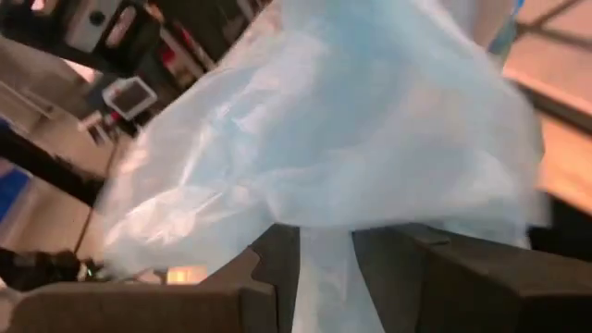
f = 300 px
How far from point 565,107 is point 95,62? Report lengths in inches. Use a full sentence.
Taking depth into account, point 95,62 and point 565,107 are 22 in apart.

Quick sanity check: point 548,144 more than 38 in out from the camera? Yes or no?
No

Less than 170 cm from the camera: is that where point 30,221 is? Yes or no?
No

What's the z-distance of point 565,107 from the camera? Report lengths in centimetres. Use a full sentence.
Point 565,107 has a depth from the camera of 42 cm.

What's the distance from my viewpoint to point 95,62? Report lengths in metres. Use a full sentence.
The camera is separated from point 95,62 by 0.13 m.

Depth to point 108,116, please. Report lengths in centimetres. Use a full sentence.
The camera is separated from point 108,116 by 229 cm.

